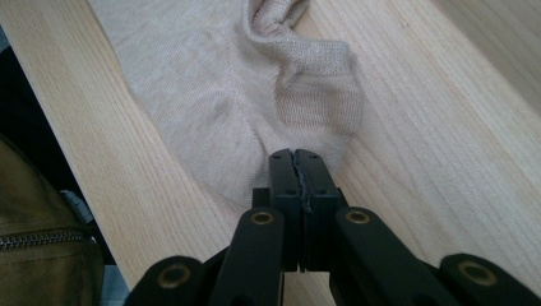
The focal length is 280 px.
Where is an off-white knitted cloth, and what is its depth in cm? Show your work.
Pixel: (246, 89)
Opposite edges: (140, 102), (361, 102)
Size in pixels = 361 - 140 = 221 px
Physical size ≈ 9.7 cm
Depth = focal length * physical size / size in pixels = 280 * 9.7 / 221 = 12.3 cm
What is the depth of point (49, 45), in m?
0.14
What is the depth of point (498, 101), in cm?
10.9
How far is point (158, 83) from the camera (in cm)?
12.8
